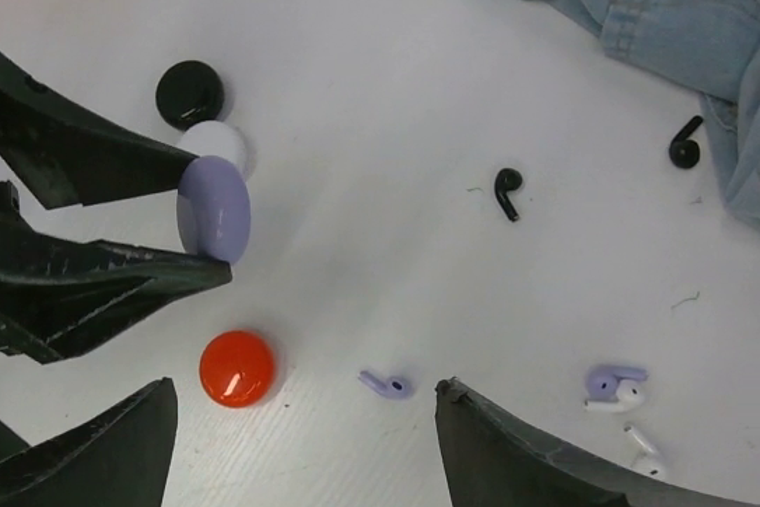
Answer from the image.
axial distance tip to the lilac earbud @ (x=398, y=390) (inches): 4
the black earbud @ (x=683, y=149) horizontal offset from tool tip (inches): 8 right
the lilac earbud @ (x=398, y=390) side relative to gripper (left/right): right
